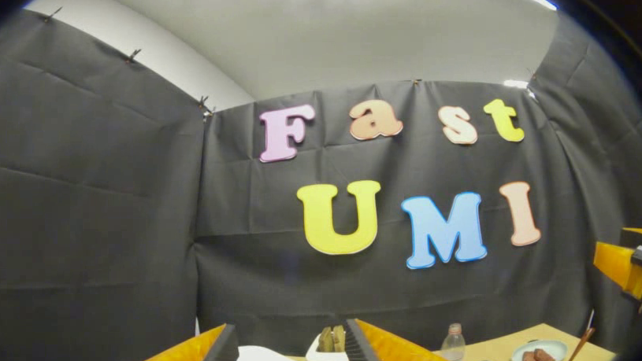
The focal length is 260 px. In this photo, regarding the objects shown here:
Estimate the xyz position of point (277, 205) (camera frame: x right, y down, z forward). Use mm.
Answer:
(-194, 127, 1109)

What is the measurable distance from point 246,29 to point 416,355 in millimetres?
3048

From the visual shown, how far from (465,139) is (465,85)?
46.1cm

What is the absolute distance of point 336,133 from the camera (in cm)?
121.0

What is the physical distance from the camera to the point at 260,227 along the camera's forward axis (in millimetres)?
1081

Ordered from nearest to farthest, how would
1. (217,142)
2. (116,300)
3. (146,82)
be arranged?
(116,300) → (146,82) → (217,142)

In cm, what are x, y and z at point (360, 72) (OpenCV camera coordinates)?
(50.9, -149.8, 278.3)

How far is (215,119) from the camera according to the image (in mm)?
1470

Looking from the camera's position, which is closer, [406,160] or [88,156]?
[88,156]

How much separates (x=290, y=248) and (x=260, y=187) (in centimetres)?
36.8

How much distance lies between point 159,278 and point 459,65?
3420 mm

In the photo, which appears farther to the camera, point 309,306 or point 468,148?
point 468,148

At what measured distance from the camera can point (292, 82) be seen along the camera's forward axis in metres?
3.06

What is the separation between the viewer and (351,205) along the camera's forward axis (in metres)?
1.04

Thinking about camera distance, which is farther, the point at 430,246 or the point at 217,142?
the point at 217,142

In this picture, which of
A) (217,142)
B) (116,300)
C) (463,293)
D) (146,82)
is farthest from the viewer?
(217,142)

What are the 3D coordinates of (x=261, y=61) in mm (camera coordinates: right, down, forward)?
(-657, -1695, 2727)

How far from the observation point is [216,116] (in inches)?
58.29

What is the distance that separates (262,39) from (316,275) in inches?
108.60

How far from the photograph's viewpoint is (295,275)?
37.81 inches

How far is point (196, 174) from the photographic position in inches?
50.16

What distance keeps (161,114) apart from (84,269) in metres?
0.96

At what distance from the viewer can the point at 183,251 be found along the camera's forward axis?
102.7cm
